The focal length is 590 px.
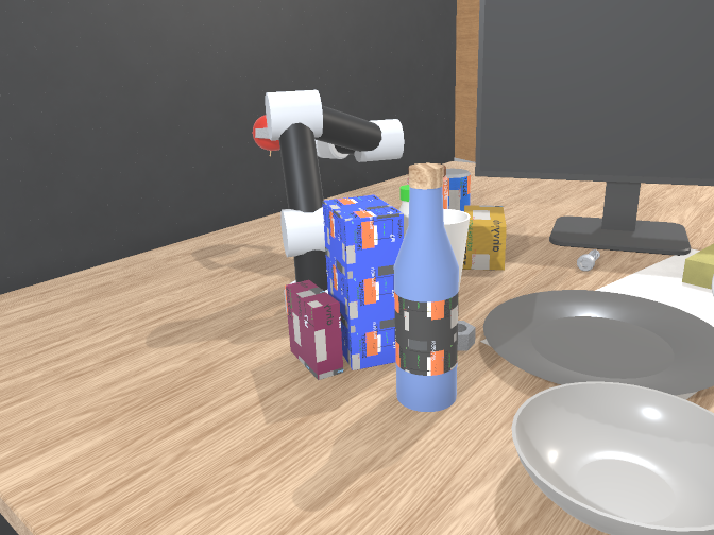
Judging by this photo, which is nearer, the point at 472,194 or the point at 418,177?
the point at 418,177

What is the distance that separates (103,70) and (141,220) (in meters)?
0.258

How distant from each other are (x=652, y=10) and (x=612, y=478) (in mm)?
767

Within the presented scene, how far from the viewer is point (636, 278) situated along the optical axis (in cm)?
85.6

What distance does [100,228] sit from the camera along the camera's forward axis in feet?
3.294

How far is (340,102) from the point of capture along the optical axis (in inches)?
54.80

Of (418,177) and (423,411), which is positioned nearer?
(418,177)

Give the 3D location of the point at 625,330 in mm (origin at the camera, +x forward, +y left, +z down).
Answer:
(695, -318, 75)

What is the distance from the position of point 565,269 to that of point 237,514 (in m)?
0.645

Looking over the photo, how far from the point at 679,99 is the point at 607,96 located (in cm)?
10.7

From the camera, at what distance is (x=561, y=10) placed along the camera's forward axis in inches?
37.76

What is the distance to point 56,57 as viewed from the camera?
2.951ft

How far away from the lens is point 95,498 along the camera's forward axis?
471 mm

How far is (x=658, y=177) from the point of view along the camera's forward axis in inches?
38.77

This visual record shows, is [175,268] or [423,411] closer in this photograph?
[423,411]

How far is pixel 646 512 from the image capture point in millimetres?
426

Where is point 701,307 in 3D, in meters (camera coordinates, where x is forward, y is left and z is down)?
(0.756, -0.445, 0.051)
